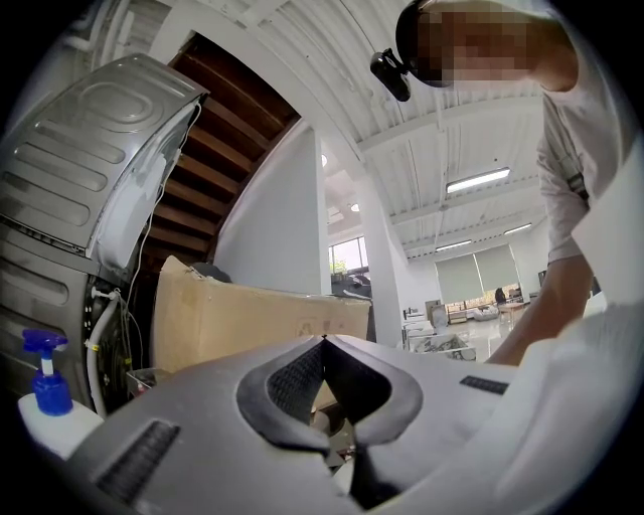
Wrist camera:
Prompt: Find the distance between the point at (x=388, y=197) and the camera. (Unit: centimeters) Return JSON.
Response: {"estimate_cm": 264.4}

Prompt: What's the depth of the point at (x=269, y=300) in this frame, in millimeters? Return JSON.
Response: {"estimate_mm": 211}

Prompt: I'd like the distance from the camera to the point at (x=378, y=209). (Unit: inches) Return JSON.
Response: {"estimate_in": 63.1}

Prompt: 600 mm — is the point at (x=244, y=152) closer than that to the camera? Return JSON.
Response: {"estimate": false}

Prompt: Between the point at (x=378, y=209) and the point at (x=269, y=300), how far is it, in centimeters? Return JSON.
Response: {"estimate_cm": 167.1}

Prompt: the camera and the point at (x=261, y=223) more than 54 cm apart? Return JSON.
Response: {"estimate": true}

